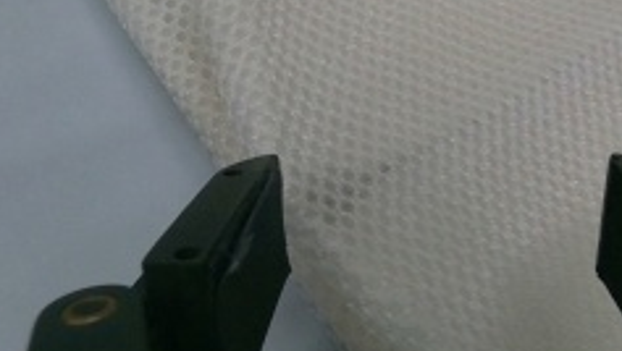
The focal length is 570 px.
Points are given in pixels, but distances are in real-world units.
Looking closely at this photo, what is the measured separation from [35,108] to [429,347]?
126 millimetres

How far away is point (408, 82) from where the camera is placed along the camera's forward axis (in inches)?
6.62

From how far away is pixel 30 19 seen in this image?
17.4 cm

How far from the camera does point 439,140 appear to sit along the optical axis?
0.541ft

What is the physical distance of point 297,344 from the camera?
15.7 centimetres

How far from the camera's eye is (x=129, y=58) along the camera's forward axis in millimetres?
173

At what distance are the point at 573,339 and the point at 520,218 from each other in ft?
0.120

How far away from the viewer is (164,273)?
7.3 centimetres

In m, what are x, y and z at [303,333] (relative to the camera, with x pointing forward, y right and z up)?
(0.157, -0.002, -0.043)

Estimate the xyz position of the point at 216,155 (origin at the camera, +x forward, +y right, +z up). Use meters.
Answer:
(0.164, -0.026, 0.006)

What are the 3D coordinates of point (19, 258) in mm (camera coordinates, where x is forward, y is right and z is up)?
(160, -75, -21)

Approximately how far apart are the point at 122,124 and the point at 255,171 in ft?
0.276

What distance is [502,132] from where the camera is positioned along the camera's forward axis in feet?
0.545

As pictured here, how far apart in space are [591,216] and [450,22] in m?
0.074

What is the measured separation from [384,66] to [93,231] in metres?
0.093

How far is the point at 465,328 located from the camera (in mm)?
152

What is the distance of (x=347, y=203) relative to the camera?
0.159 metres

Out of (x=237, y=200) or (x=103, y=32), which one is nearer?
(x=237, y=200)

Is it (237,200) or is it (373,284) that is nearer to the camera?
(237,200)

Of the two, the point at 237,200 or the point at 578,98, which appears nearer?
the point at 237,200

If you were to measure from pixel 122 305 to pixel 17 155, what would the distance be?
0.112 meters
